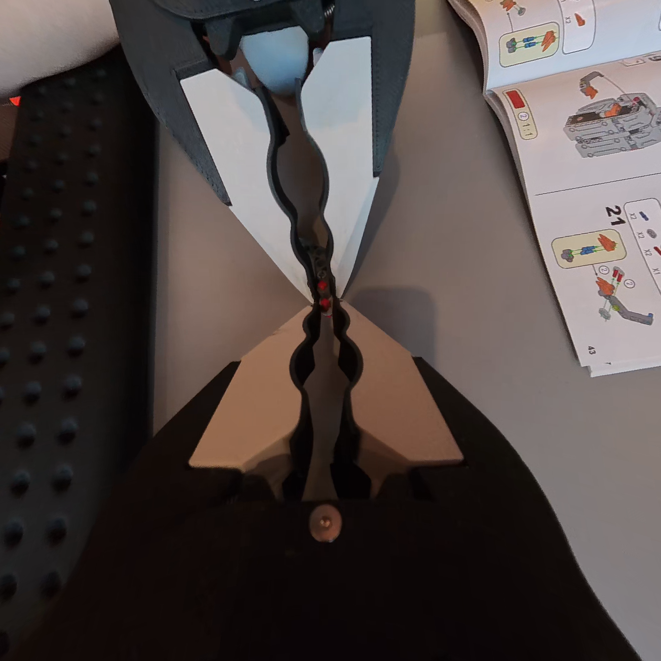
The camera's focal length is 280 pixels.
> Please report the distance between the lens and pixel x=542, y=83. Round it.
7 inches
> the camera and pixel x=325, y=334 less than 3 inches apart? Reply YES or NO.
NO
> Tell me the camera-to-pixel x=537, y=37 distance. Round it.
7 inches
